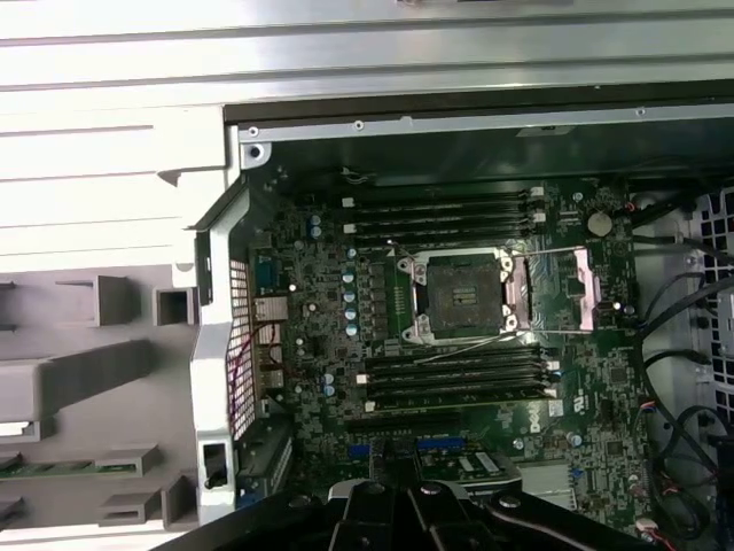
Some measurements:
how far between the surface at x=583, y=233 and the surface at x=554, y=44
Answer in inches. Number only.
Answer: 6.6
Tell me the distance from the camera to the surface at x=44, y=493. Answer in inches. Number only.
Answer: 14.3
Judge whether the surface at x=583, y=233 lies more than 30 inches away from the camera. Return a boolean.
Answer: false
